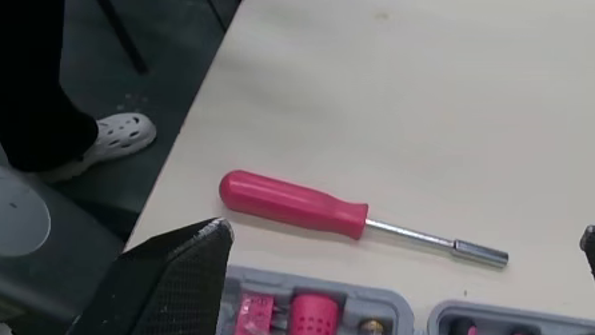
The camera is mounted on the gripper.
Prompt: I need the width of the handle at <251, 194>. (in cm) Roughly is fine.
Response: 2 centimeters, roughly.

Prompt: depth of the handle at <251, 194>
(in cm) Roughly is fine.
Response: Approximately 29 centimeters.

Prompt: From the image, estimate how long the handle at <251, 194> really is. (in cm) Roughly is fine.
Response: I'd guess 8 centimeters.

